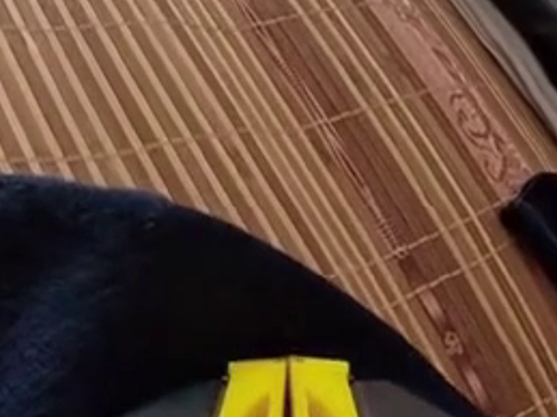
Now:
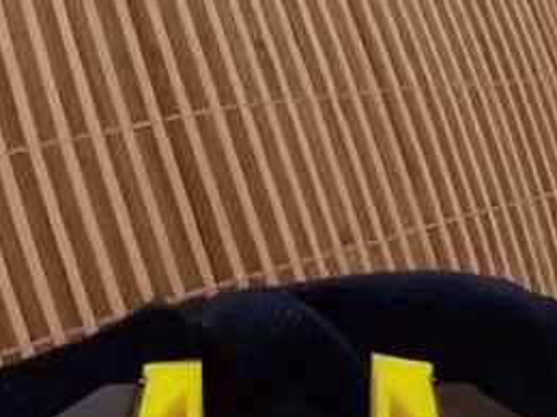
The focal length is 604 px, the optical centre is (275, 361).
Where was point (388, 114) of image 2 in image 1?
out of view
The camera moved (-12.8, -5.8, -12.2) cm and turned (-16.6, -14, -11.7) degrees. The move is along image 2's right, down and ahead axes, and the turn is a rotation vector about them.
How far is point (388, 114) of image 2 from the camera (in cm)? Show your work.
Match in image 1: out of view, so can't triangulate
Depth by eye ≈ 26.9 cm
